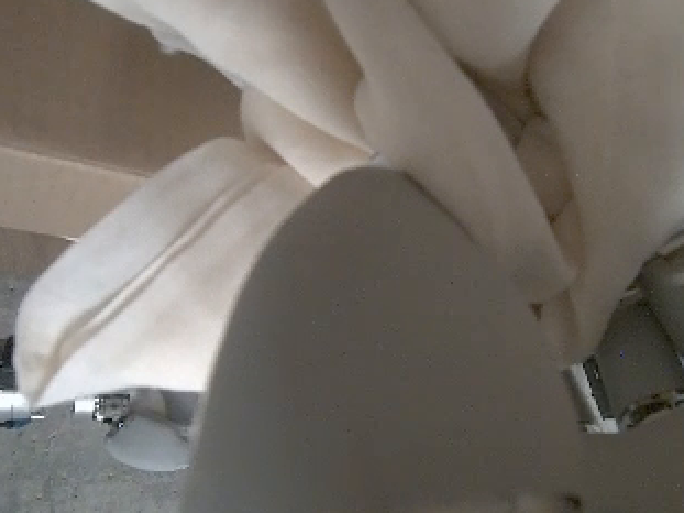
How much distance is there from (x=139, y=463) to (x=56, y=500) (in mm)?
420

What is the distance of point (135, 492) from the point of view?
2.546 feet

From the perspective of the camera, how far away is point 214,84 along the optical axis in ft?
0.77

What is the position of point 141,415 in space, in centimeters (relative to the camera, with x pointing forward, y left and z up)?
(42.7, 15.8, -12.1)

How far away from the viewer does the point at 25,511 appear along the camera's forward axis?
72.0 cm

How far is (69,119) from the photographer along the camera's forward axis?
0.672 feet

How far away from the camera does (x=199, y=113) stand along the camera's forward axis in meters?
0.23

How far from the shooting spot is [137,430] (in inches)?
16.51

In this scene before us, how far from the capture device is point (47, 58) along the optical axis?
20.7 centimetres

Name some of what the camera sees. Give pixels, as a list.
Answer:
- cloth (458, 179)

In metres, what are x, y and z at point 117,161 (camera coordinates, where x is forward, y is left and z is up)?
(0.208, 0.081, 0.031)

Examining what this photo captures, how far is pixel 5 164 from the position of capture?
20.5cm
